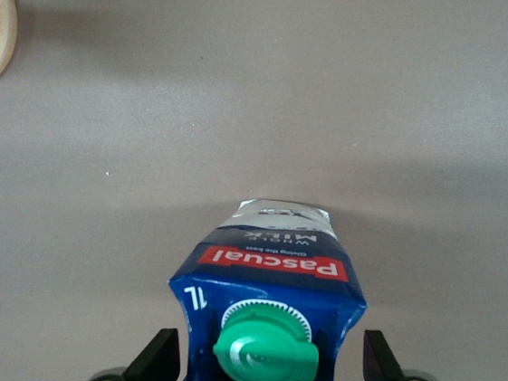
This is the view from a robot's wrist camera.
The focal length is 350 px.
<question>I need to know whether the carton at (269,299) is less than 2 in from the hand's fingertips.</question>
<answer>no</answer>
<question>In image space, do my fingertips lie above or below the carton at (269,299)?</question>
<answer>below</answer>
